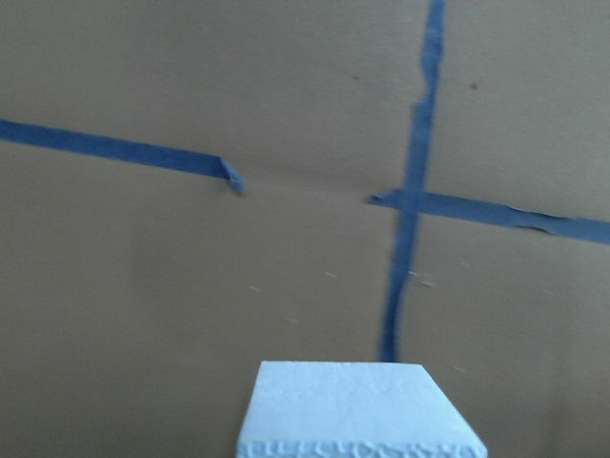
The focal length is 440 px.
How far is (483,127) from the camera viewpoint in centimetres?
20.2

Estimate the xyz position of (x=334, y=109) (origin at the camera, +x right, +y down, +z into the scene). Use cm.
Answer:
(1.3, -5.5, 20.3)

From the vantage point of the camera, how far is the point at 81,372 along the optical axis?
0.201 m

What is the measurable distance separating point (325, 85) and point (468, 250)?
0.100m

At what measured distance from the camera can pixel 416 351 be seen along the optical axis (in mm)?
199

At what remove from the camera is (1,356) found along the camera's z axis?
0.202 metres

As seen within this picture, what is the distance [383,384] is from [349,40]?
164 millimetres

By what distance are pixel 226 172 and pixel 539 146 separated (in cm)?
14.4

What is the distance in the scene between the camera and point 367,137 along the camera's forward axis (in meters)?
0.203

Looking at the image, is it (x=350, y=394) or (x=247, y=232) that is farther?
(x=247, y=232)

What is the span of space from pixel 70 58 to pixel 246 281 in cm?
13.3

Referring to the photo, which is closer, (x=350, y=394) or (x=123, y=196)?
(x=350, y=394)

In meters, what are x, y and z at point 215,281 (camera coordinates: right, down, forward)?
(-0.041, 0.025, 0.202)

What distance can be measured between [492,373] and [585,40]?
159 mm

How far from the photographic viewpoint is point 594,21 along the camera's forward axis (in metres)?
0.203

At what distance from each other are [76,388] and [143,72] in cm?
14.9

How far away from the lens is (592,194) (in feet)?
0.657

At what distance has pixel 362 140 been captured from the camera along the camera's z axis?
20.3 centimetres

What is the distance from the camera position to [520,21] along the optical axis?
20.3cm

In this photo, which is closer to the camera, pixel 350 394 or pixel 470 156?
pixel 350 394

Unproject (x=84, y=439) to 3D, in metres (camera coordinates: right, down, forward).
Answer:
(-0.101, 0.097, 0.200)
